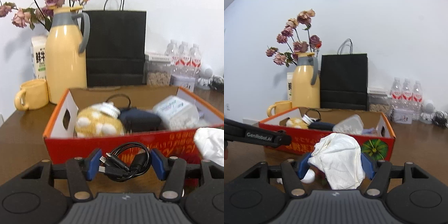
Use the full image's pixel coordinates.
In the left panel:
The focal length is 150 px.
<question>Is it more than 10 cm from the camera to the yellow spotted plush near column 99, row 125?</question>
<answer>yes</answer>
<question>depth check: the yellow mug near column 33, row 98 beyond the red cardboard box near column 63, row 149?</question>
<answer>yes</answer>
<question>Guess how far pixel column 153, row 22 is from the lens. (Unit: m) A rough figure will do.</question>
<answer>0.59 m</answer>
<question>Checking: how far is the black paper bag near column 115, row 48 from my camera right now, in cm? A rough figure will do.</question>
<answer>55 cm</answer>
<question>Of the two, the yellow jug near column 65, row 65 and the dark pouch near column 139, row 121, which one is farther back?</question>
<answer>the yellow jug</answer>
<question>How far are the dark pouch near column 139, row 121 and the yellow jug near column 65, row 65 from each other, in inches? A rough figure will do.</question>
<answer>12 in</answer>
